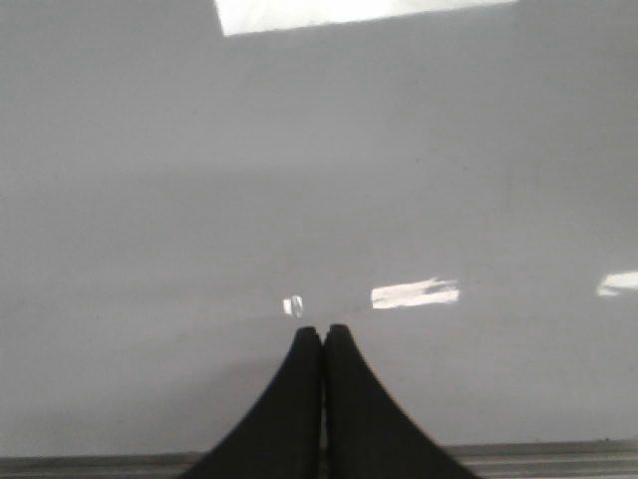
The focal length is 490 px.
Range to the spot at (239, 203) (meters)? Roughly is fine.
Roughly 0.17 m
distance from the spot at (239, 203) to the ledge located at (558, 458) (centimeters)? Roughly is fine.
Roughly 14 cm
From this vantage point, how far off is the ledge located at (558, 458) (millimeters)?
Roughly 159 mm
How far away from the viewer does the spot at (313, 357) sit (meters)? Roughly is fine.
Roughly 0.10 m
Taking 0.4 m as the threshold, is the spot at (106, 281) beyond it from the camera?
Nope
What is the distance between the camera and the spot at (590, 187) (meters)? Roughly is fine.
Roughly 0.17 m
